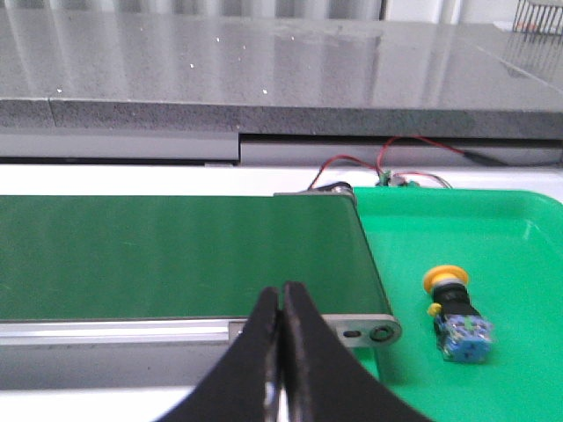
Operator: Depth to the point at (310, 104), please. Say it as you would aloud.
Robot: Fifty-five centimetres.
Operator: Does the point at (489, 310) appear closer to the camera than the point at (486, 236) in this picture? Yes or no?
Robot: Yes.
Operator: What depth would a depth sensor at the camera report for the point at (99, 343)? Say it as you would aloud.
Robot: Twenty-nine centimetres.
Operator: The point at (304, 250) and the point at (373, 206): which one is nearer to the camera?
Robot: The point at (304, 250).
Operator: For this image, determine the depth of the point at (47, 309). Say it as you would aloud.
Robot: Twenty-nine centimetres.
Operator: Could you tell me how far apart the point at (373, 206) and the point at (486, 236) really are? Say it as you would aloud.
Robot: Twelve centimetres.
